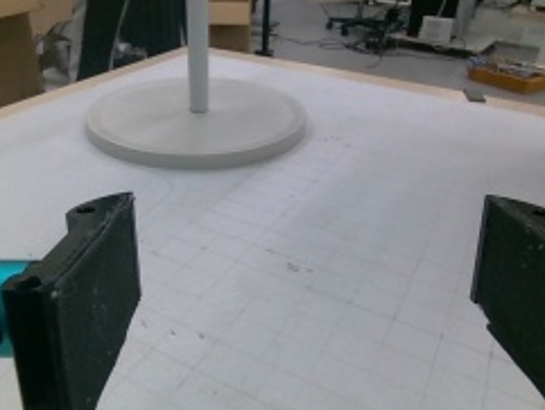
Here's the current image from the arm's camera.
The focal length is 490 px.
Query: quick q: point (487, 238) farther from cam than point (227, 279)?
Result: Nope.
Query: quick q: point (442, 318) farther from cam than point (324, 152)?
Result: Nope.
Query: quick q: point (478, 46) farther from cam than point (387, 254)?
Result: Yep.
Query: How far does the camera sit from point (340, 116)? Tell me briefly.
Result: Roughly 50.7 cm from the viewpoint.
Query: how far between point (478, 46) and point (227, 279)
Tell me briefly.
Result: Estimated: 349.9 cm.
